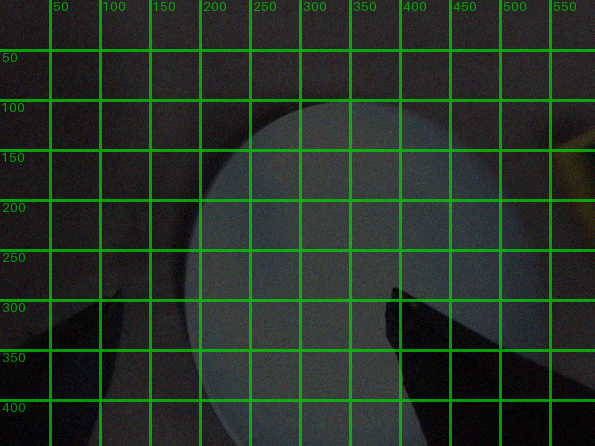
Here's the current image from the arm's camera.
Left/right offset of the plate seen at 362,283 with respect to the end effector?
58 mm to the right
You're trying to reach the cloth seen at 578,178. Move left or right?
right
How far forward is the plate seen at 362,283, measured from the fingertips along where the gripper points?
about 139 mm
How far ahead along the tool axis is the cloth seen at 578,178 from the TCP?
about 210 mm
